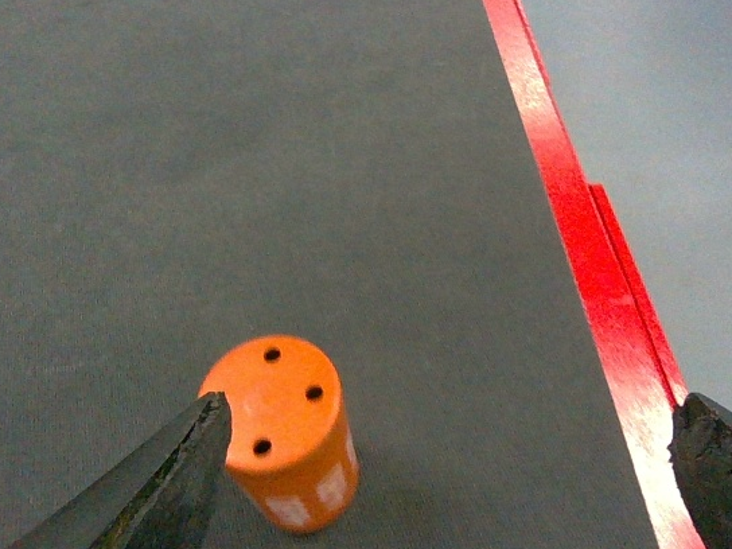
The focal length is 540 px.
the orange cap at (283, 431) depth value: 160 millimetres
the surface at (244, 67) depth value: 448 millimetres
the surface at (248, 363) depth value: 175 millimetres
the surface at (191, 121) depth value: 403 millimetres
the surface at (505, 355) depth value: 261 millimetres
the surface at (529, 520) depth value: 212 millimetres
